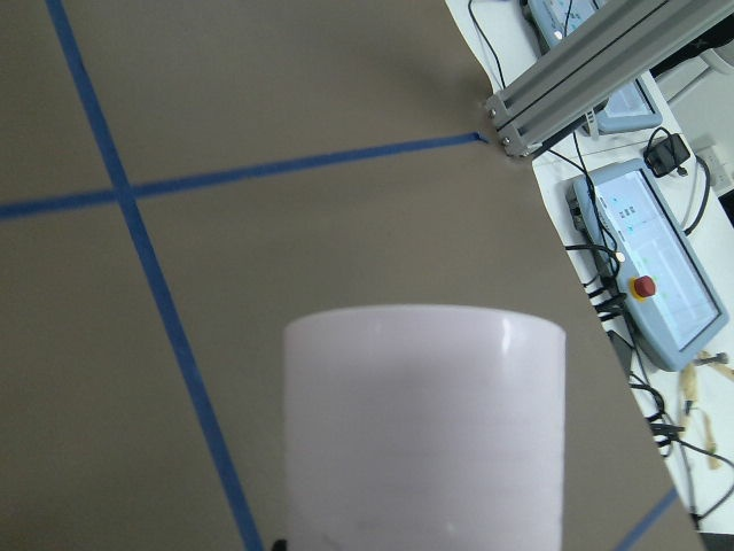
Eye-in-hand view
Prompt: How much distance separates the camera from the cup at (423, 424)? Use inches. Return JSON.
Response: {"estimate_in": 3.9}

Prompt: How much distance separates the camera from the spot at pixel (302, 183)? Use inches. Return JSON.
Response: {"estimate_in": 16.0}

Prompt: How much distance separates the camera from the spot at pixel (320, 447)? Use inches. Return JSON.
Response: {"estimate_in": 4.2}

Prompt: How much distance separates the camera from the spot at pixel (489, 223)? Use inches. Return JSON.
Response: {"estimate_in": 19.8}

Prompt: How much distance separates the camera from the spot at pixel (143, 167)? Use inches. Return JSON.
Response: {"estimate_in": 13.6}

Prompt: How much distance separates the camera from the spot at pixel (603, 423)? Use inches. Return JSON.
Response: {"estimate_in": 19.4}

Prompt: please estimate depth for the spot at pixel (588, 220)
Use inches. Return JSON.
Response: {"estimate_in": 28.8}

